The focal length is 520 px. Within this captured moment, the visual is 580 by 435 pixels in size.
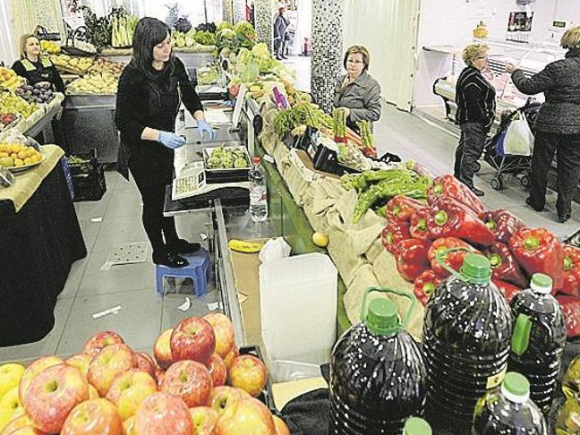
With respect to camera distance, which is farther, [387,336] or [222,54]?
[222,54]

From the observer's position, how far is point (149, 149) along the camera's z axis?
3720mm

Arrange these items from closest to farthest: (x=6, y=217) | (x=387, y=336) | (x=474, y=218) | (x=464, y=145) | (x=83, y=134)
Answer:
(x=387, y=336) < (x=474, y=218) < (x=6, y=217) < (x=464, y=145) < (x=83, y=134)

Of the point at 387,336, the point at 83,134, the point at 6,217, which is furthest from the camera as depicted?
the point at 83,134

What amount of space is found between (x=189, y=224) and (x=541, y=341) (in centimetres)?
454

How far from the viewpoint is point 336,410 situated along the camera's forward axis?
1.12 metres

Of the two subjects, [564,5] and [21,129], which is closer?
[21,129]

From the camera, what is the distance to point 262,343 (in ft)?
7.03

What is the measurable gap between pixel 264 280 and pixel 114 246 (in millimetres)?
3427

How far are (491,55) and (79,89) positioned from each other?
5.95m

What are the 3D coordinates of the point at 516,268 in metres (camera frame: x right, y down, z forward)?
(0.64, 0.14, 1.49)

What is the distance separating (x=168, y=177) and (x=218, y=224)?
891mm

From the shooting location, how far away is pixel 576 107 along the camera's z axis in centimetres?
500

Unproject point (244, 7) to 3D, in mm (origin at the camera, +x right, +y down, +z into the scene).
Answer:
(-1158, -5363, 13244)

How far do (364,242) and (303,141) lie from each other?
1294 mm

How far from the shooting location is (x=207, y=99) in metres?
6.46

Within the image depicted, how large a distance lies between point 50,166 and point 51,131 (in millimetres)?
2783

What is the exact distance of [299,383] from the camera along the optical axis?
68.7 inches

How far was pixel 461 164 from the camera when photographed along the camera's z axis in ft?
19.6

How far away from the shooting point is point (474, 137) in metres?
5.75

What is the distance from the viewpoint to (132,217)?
5.66 metres

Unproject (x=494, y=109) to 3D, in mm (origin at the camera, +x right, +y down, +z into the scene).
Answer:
(2226, -1175, 5691)

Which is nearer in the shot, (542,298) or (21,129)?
(542,298)
